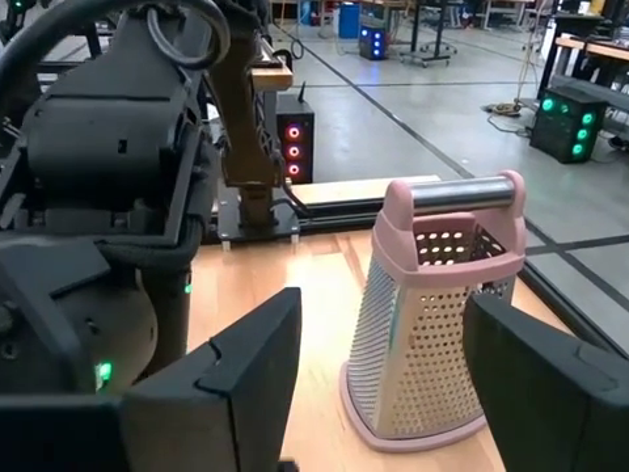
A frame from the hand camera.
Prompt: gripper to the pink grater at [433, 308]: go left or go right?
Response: right

